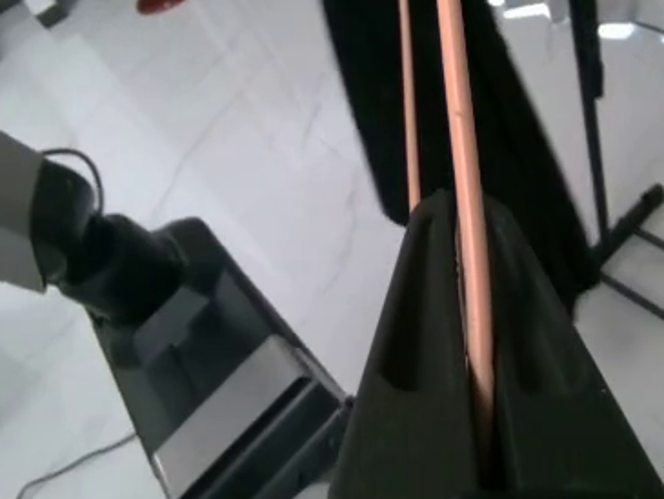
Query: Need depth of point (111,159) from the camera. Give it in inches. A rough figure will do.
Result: Maybe 94in.
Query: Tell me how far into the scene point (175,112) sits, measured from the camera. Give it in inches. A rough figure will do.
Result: Roughly 94in from the viewpoint.
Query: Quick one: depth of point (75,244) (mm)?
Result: About 493mm from the camera.
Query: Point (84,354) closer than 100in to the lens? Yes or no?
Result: yes
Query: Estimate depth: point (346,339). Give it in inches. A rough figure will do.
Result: The depth is 56in.
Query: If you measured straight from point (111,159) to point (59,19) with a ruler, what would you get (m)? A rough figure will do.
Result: About 1.68m, straight-line.
